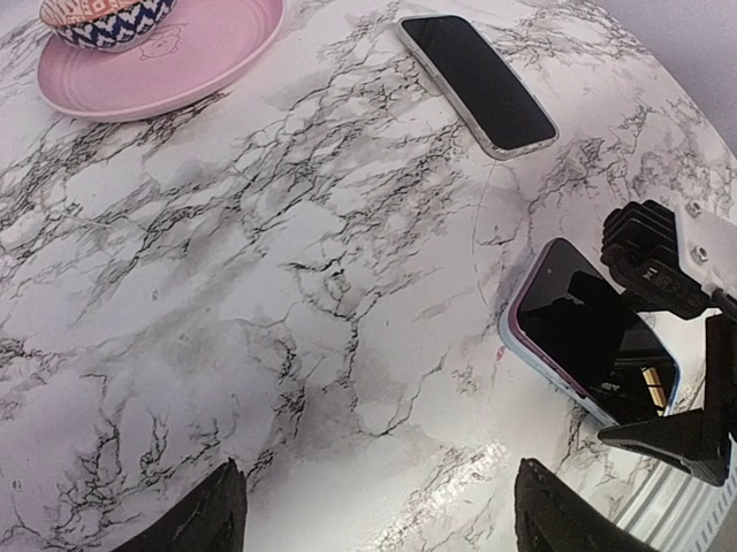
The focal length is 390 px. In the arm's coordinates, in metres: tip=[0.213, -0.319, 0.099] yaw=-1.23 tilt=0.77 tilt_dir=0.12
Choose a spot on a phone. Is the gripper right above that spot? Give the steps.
Phone: at (577, 328)
Going straight down, the gripper lands at: (340, 451)
Offset right in the picture ≈ 0.133 m
Offset up in the picture ≈ 0.060 m
Picture right, in the arm's axes = (cos(yaw), sin(yaw)) = (cos(-1.23), sin(-1.23)) = (0.334, -0.942)
Picture up, in the arm's axes = (-sin(yaw), cos(yaw)) = (0.942, 0.334)
Move = offset right * picture right + offset up * picture up = 0.133 * (0.334, -0.942) + 0.060 * (0.942, 0.334) = (0.101, -0.105) m
New position = tip + move = (0.213, -0.319) + (0.101, -0.105) = (0.314, -0.424) m
Length of the move = sqrt(0.101^2 + (-0.105)^2) = 0.146 m
Lined up (within 0.02 m)? 0.146 >= 0.02, so no
